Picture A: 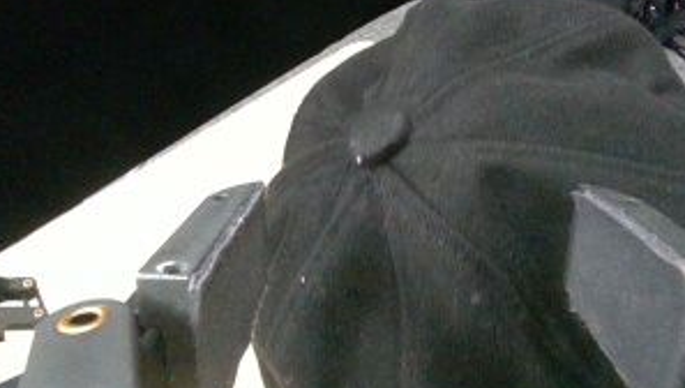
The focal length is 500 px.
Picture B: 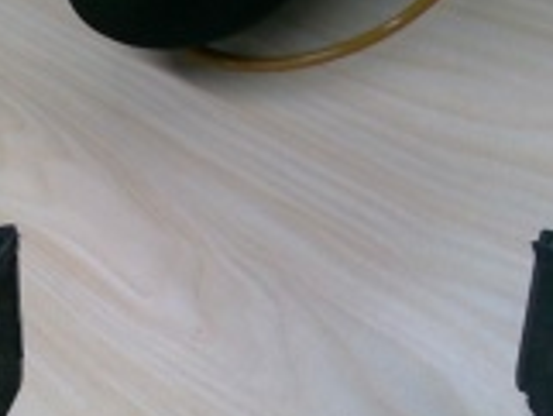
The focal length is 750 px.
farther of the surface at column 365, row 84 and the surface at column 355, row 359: The surface at column 365, row 84
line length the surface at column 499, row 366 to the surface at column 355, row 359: 43 mm
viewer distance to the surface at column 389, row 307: 249 mm
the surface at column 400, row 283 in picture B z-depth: 254 mm
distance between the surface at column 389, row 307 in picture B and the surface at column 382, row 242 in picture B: 25 mm
